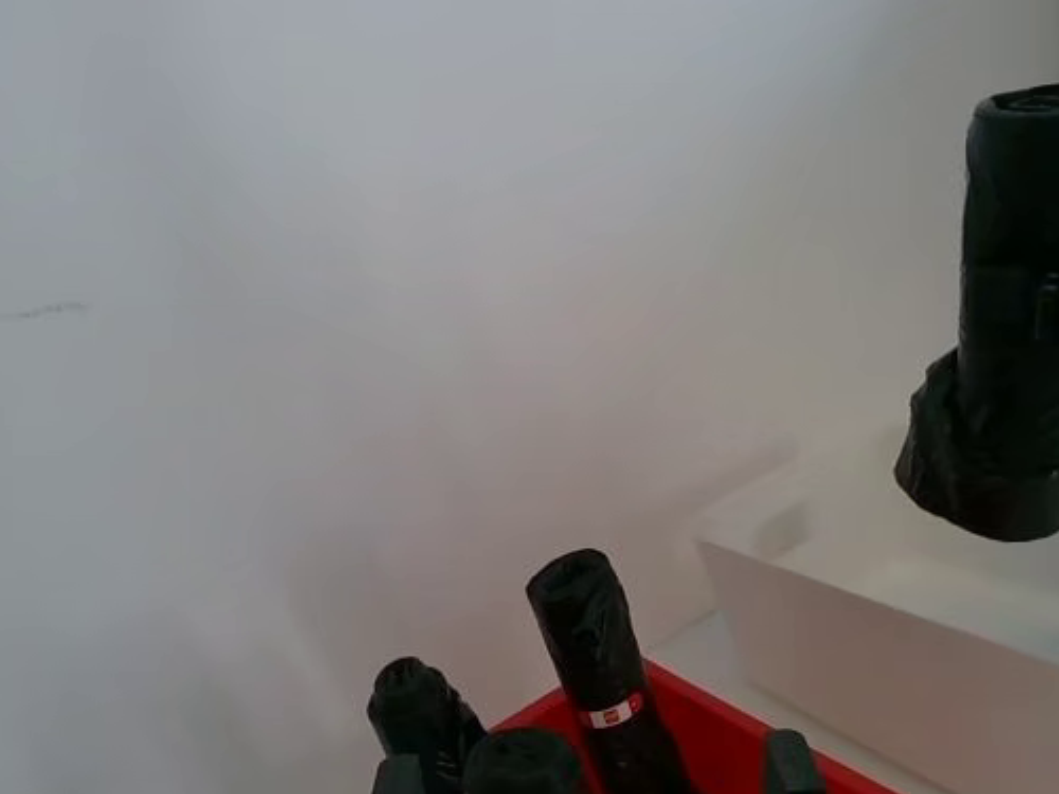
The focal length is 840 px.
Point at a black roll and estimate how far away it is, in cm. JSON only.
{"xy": [577, 593], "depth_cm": 39.3}
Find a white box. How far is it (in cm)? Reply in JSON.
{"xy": [939, 644], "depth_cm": 37.2}
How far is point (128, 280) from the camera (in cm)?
42.5
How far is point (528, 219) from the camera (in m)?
0.526
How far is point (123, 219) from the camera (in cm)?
42.0
